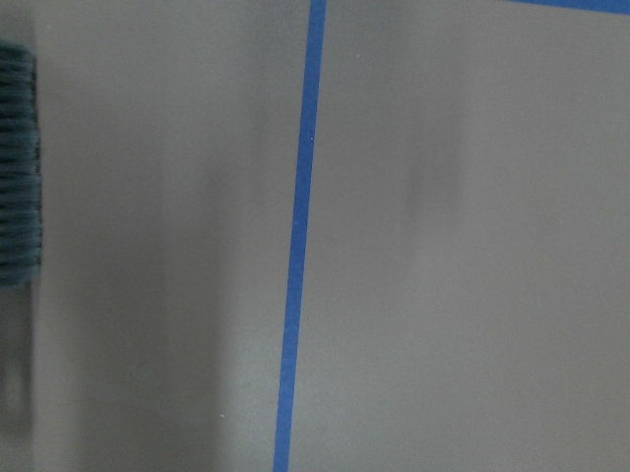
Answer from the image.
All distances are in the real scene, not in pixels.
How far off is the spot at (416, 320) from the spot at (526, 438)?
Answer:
Close to 4.6 inches.
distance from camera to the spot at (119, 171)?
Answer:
Depth: 11.5 inches.
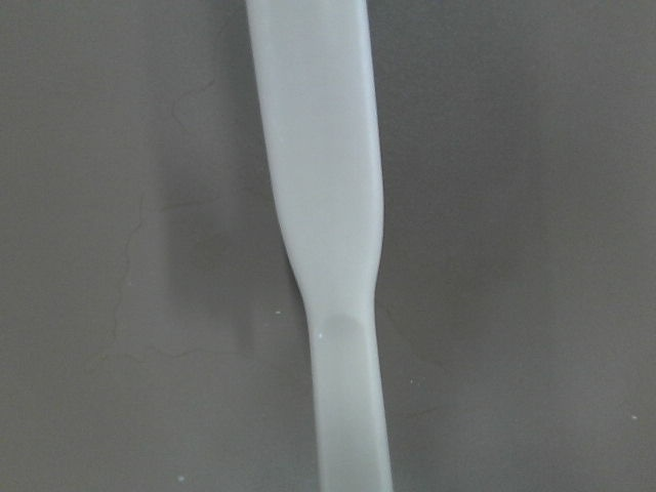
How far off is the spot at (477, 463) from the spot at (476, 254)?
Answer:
Close to 4.2 inches.
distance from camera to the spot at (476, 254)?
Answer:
Depth: 8.7 inches.
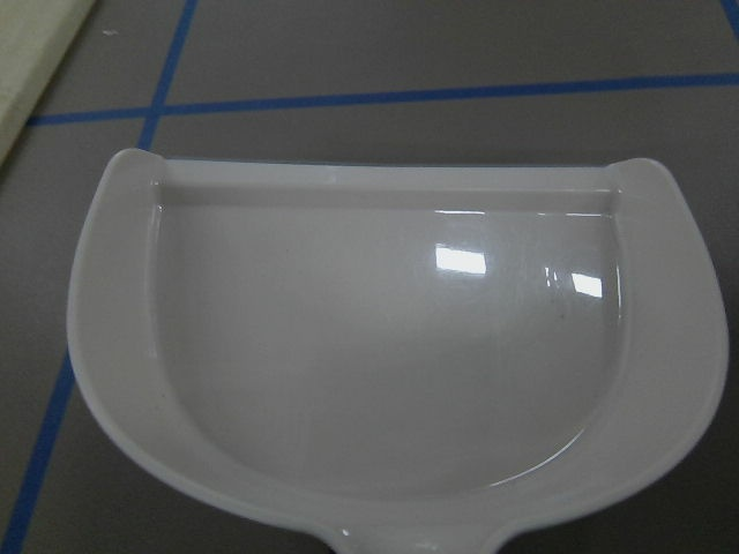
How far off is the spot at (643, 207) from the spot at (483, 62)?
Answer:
Close to 6.2 inches.
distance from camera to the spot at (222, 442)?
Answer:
Depth: 9.1 inches.
